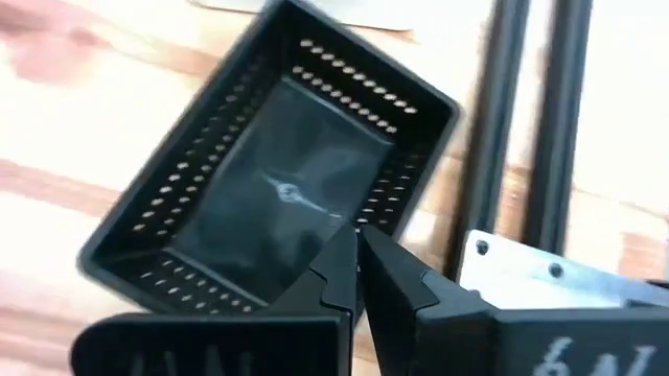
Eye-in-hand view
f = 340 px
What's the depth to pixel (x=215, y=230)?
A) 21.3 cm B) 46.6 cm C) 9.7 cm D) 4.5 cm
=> A) 21.3 cm
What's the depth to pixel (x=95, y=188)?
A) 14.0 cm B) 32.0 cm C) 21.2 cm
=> C) 21.2 cm
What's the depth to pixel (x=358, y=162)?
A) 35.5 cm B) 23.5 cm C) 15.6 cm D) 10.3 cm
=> B) 23.5 cm
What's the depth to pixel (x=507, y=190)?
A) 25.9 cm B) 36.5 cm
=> A) 25.9 cm
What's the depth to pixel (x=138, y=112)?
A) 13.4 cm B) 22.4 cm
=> B) 22.4 cm
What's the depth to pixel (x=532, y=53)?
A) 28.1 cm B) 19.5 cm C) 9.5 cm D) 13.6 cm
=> A) 28.1 cm
